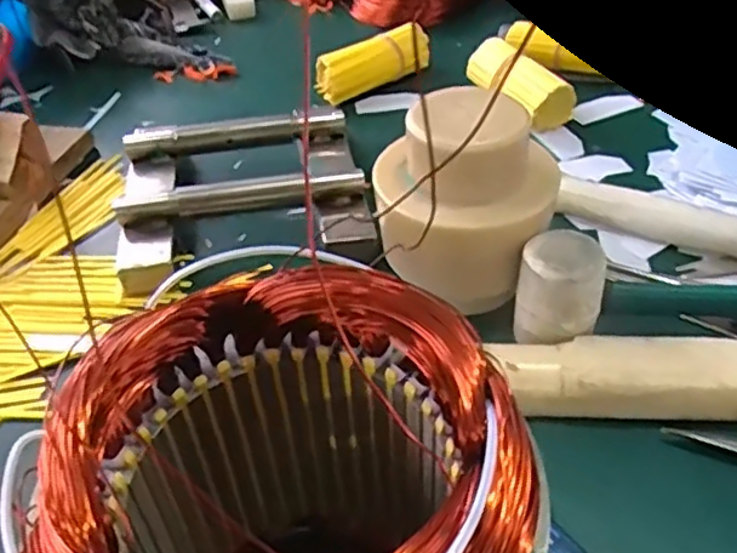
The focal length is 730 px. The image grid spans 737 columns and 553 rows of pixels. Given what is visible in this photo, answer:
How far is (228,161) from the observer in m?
0.62

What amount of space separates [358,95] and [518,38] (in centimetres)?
16.9

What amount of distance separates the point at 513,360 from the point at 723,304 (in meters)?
0.13

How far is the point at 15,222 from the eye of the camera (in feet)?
1.87

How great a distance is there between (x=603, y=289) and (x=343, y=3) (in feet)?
1.96

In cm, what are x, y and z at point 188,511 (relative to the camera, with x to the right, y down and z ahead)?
(-6.8, 8.8, 27.4)

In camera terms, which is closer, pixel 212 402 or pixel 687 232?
pixel 212 402

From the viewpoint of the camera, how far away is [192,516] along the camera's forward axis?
0.906 ft

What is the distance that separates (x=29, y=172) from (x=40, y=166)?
0.42 inches

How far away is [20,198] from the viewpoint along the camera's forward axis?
57.9 centimetres

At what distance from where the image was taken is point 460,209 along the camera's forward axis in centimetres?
42.3

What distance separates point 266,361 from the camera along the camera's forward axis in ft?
0.88

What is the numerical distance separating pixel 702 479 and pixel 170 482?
272 millimetres

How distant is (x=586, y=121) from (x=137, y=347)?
513 mm

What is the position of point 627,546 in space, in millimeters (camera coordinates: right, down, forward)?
(127, 132, 357)

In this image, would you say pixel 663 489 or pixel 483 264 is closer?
pixel 663 489

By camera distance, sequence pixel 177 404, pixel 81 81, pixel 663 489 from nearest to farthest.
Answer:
pixel 177 404, pixel 663 489, pixel 81 81

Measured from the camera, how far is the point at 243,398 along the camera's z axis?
272 mm

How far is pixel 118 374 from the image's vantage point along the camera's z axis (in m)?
0.23

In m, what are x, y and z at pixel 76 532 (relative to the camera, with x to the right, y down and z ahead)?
(-0.076, 0.067, 0.191)

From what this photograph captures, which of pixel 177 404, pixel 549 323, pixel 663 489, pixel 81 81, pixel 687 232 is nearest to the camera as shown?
pixel 177 404

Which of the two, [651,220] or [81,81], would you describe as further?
[81,81]

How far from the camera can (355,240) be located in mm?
511
